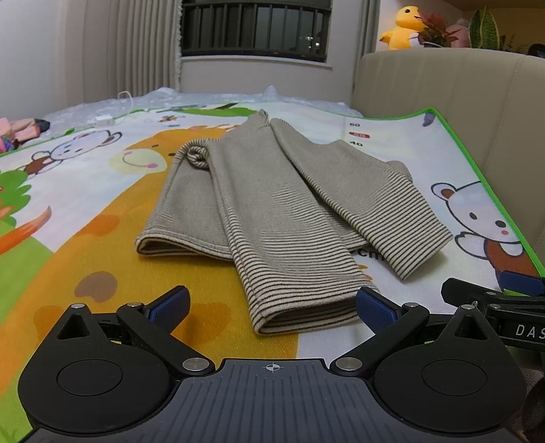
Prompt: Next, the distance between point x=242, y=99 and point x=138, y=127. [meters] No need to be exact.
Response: 0.56 meters

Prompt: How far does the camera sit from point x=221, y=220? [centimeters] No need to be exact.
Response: 23 centimeters

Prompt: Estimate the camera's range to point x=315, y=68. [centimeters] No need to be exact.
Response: 192 centimeters

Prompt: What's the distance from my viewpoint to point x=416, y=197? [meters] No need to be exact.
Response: 0.25 meters

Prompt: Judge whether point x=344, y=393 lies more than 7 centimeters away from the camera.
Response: No

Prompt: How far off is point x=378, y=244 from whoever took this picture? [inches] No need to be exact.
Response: 9 inches

